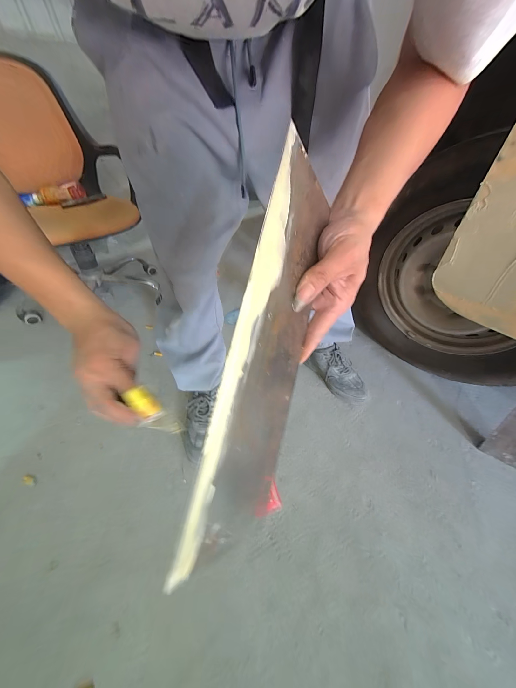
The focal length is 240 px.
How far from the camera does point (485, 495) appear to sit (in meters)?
0.556

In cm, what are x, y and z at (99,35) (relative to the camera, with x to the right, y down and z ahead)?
(-19.3, -37.6, 29.6)

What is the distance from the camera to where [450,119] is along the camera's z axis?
264mm

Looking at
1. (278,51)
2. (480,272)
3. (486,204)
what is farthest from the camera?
(480,272)

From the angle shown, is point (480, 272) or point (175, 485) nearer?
point (480, 272)

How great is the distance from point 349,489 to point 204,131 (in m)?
0.739

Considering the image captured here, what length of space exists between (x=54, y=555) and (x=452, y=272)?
0.949m

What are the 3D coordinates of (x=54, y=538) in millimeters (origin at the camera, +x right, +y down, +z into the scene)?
(-423, 405, 507)

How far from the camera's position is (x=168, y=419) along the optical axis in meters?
0.303

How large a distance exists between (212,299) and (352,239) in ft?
1.141

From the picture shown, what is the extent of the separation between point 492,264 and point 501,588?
59.1 centimetres

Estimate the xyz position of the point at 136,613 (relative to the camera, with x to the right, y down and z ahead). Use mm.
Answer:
(-214, 474, 428)

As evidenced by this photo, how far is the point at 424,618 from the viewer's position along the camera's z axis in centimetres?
42.7

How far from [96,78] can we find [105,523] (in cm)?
192.7

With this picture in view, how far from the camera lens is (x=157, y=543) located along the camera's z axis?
1.653 feet

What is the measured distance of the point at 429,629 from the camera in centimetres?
42.0

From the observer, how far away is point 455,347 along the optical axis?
0.679 metres

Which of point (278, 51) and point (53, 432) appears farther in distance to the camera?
point (53, 432)

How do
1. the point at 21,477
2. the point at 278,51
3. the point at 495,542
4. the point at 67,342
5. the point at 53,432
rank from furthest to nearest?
1. the point at 67,342
2. the point at 53,432
3. the point at 21,477
4. the point at 495,542
5. the point at 278,51

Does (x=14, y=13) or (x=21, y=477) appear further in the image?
(x=21, y=477)

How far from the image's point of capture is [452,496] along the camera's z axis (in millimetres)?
559

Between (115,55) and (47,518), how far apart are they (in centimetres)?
82.1

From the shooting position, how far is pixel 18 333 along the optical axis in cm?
94.9
